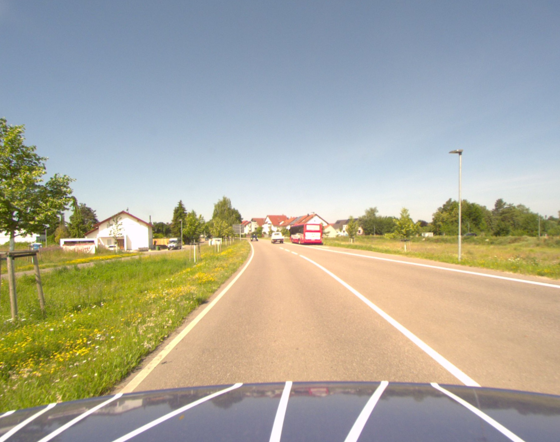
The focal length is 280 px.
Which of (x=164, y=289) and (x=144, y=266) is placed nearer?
(x=164, y=289)

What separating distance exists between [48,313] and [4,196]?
8.94 ft

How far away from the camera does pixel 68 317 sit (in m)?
7.22

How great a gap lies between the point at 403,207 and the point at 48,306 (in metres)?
23.4

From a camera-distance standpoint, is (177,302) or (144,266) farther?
(144,266)

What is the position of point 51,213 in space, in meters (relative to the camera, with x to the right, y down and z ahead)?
(-5.12, -0.14, 6.60)

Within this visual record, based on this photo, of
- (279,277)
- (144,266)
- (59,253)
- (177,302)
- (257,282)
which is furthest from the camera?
(59,253)

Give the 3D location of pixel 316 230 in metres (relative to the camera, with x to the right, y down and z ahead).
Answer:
(5.08, 1.41, 38.06)

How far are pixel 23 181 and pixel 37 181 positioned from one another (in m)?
0.24

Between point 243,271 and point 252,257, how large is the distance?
8333mm

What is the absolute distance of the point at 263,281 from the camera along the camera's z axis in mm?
10518

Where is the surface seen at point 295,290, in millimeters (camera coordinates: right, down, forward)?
(489, 2125, 8480)

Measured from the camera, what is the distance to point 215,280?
33.7 feet

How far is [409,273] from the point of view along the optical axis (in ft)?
34.9

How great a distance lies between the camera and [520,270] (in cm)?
935

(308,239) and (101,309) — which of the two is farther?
(308,239)

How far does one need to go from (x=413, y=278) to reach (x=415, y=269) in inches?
91.8

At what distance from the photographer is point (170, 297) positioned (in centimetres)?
763

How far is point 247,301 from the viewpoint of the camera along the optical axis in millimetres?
7371

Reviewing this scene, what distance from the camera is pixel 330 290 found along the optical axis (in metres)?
8.20

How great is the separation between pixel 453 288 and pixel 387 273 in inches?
132

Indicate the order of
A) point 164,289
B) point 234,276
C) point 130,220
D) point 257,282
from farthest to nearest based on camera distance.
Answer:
point 130,220 > point 234,276 > point 257,282 > point 164,289

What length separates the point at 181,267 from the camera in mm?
18617
